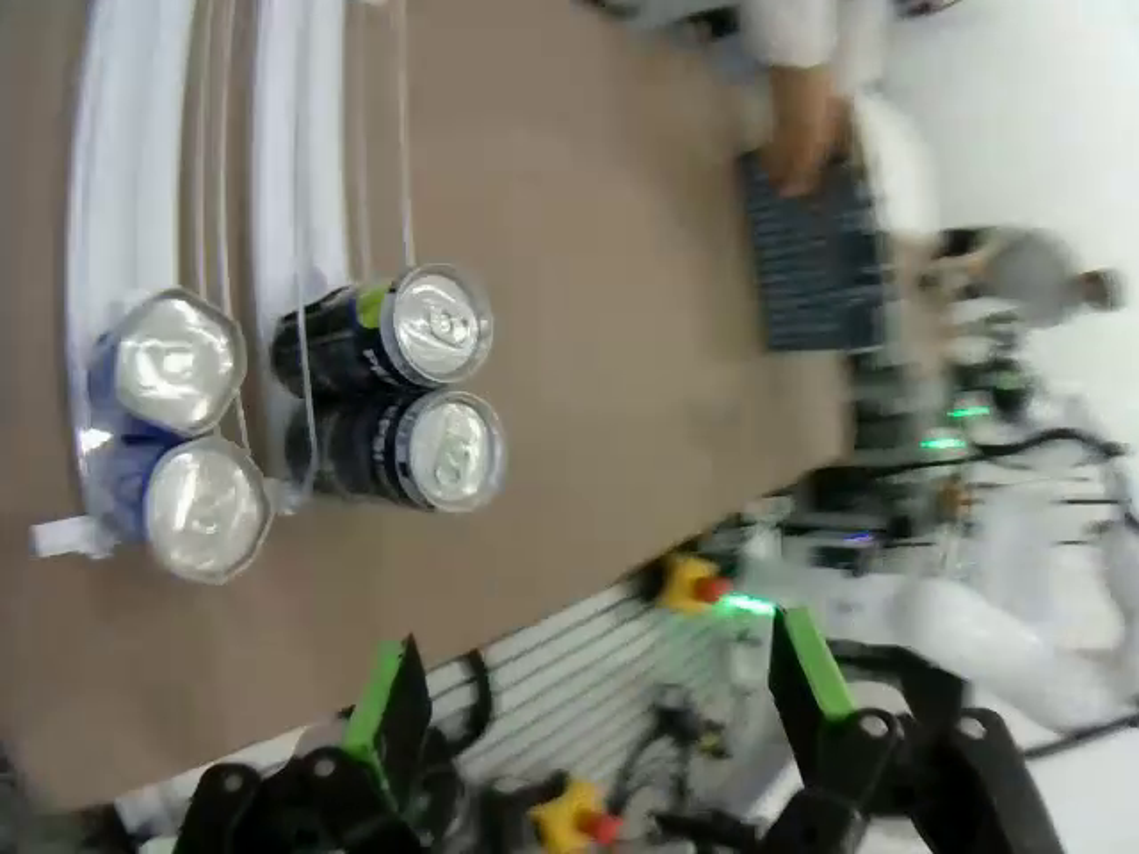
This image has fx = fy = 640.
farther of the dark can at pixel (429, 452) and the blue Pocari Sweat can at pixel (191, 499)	The dark can
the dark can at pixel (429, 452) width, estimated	5 centimeters
